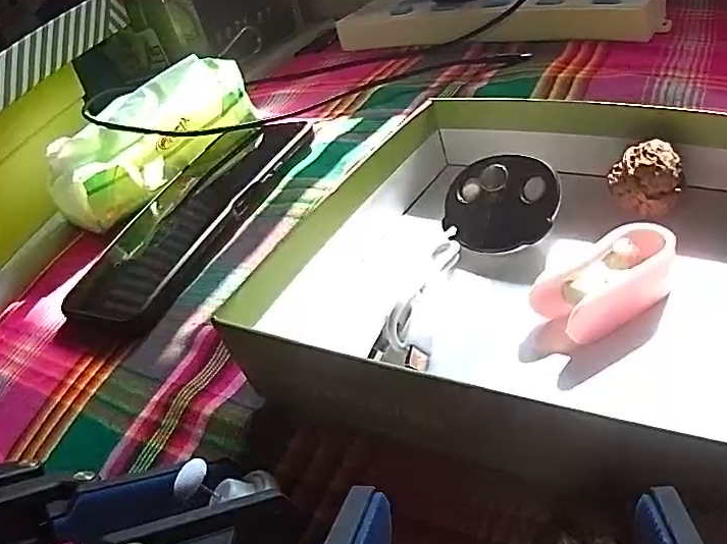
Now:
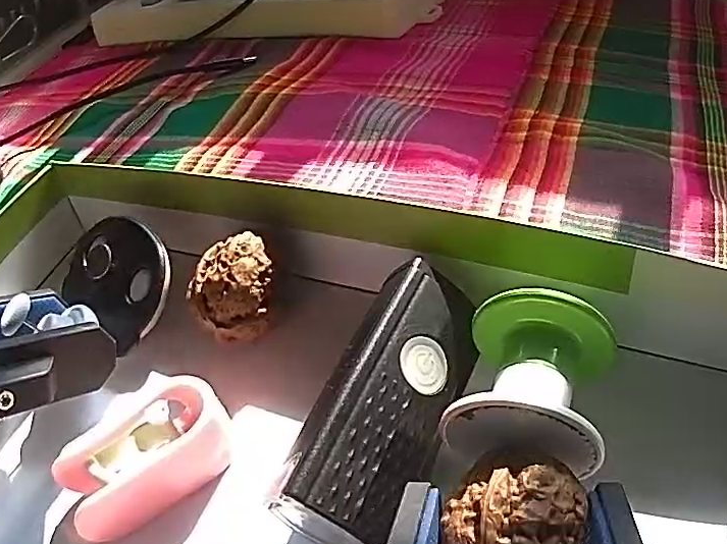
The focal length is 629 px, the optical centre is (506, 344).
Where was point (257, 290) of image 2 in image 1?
[676, 175]
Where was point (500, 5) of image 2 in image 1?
[712, 20]
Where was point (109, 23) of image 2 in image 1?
[358, 30]
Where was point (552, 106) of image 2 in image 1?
out of view
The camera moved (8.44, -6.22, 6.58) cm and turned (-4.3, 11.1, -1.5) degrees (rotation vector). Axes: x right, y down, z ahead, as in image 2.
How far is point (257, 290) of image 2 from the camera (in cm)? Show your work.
Same point in image 1: (676, 175)
Lens distortion: too large to triangulate
Depth ≈ 15.1 cm
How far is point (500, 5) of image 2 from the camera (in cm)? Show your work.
Same point in image 1: (712, 20)
Lens distortion: too large to triangulate
Depth ≈ 33.6 cm
